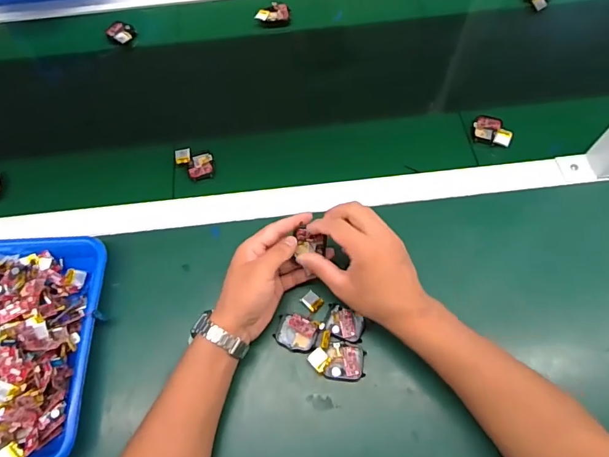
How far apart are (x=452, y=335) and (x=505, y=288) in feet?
0.506

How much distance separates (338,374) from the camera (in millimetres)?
452

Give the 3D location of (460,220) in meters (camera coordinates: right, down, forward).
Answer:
(0.197, -0.010, 0.543)

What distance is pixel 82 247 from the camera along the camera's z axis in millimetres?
511

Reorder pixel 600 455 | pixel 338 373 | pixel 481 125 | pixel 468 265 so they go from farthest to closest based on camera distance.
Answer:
pixel 481 125 → pixel 468 265 → pixel 338 373 → pixel 600 455

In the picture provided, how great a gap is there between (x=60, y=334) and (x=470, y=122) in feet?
1.877

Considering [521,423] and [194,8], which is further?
[194,8]

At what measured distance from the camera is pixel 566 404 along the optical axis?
373mm

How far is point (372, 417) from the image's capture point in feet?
1.451

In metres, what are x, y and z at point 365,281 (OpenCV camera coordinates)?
(0.058, 0.050, 0.406)

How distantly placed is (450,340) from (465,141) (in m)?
0.304

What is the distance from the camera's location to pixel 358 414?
1.459 feet

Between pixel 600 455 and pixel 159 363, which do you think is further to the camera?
pixel 159 363

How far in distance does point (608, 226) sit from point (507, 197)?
4.57 inches

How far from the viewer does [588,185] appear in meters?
0.534

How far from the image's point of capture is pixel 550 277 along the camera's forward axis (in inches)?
19.88

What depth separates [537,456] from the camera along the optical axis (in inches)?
14.46

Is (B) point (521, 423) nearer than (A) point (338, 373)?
Yes

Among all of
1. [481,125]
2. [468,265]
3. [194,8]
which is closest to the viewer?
[468,265]

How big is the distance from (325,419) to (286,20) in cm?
59.9

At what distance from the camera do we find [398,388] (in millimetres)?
451

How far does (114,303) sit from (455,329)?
1.228 ft

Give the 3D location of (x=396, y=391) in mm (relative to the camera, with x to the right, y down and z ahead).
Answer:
(97, 171, 450)
